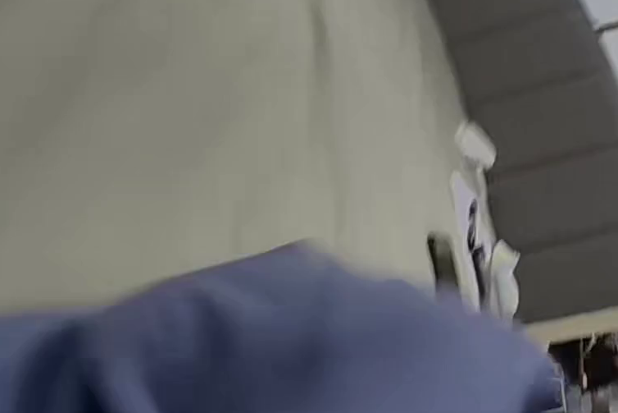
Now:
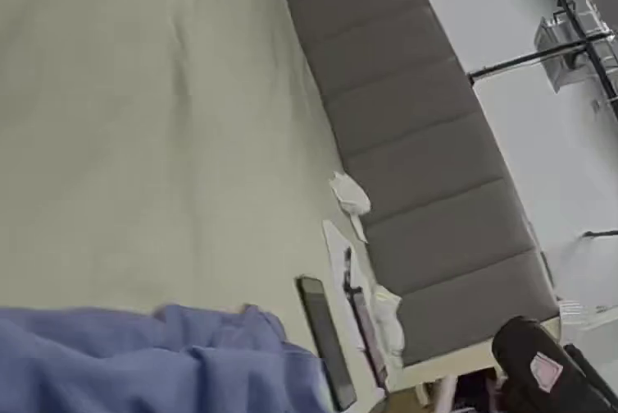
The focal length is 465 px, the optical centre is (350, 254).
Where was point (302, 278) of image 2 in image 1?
[433, 238]
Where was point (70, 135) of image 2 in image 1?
[211, 91]
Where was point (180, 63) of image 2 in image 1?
[315, 9]
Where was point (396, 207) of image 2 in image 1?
[520, 162]
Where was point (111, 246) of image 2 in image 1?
[258, 218]
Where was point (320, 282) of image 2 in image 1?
[448, 241]
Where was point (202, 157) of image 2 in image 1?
[342, 112]
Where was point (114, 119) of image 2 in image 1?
[255, 71]
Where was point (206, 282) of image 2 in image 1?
[350, 253]
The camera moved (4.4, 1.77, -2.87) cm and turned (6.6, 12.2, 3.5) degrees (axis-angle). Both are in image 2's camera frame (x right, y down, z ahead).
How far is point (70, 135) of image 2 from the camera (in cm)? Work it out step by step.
Match in image 1: (211, 91)
Lens distortion: too large to triangulate
Depth by eye ~ 24.2 cm
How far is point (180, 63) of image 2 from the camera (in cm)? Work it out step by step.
Match in image 1: (315, 9)
Lens distortion: too large to triangulate
Depth by eye ~ 43.8 cm
